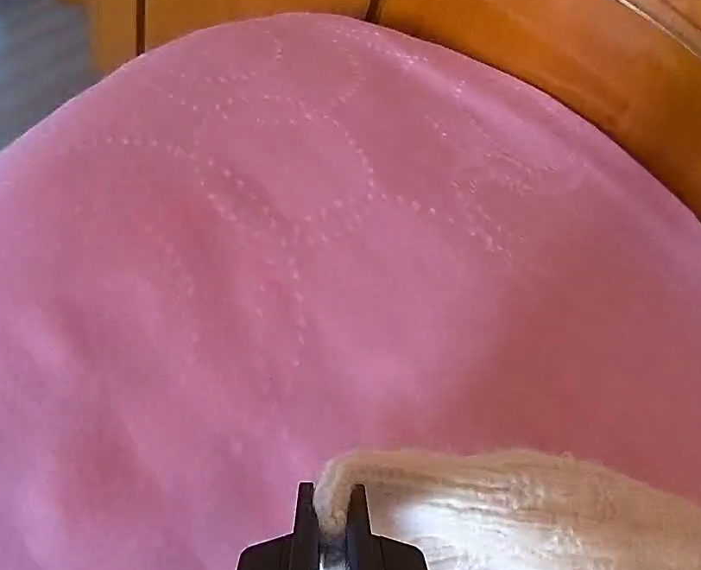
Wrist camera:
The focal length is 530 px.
Check: the pink bedspread at pixel (160, 313) nearer than 9 centimetres to camera? Answer yes or no. Don't guess: give "missing" if it isn't shown. -> no
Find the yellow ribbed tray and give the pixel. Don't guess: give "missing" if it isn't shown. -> missing
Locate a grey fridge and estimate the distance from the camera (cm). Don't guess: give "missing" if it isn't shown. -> missing
